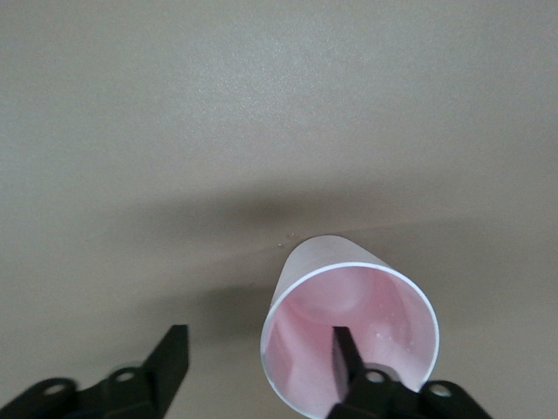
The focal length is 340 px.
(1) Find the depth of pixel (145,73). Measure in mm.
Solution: approximately 192 millimetres
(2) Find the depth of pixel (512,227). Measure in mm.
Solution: approximately 216 millimetres
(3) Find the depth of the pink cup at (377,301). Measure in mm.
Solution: approximately 203 millimetres
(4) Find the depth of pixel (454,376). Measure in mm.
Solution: approximately 240 millimetres
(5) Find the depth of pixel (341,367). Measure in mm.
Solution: approximately 129 millimetres
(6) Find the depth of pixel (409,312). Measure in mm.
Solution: approximately 162 millimetres
